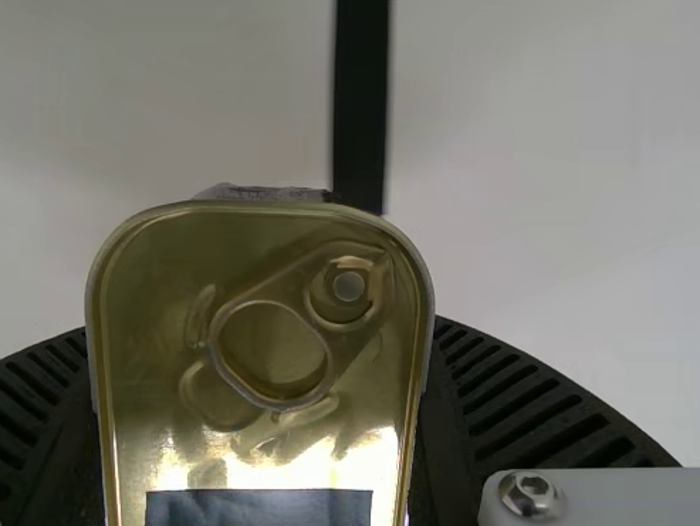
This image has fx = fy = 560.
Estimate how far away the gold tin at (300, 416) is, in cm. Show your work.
Physical size ~ 5.0 cm
Endpoints: (100, 416), (416, 416)
Size in the image = 416 - 100 = 316 px
Depth = focal length * physical size / size in the image = 560 * 5.0 / 316 = 8.9 cm
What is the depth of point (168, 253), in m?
0.082
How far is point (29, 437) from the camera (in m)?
0.081
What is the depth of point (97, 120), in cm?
17.9
